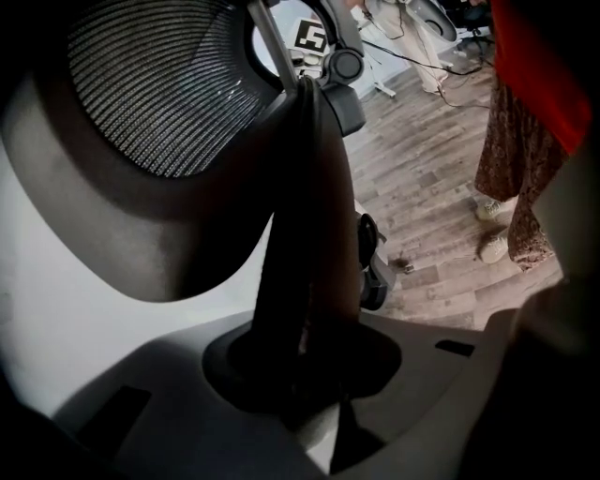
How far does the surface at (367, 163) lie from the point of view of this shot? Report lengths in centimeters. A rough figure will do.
118 cm.
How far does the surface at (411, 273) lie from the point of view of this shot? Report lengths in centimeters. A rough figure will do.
72 cm.
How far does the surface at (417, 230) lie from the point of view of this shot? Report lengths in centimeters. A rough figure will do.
75 cm.
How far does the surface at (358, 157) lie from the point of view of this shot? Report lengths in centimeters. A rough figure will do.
127 cm.
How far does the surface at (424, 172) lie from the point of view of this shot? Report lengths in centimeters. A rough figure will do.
76 cm.
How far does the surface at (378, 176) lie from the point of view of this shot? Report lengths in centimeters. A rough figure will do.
106 cm.
